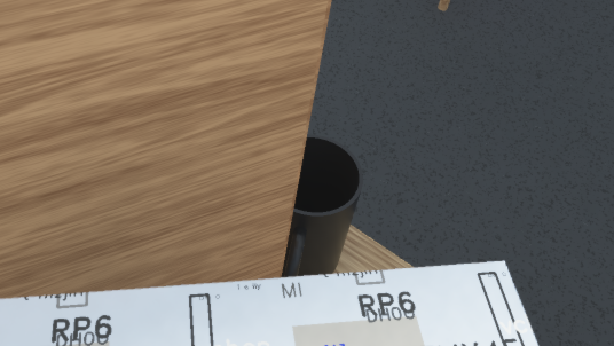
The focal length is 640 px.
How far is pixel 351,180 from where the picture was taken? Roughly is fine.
524 mm.
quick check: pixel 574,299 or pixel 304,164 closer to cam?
Pixel 304,164.
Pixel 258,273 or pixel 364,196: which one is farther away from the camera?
Pixel 364,196.
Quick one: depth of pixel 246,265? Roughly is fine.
434 mm.
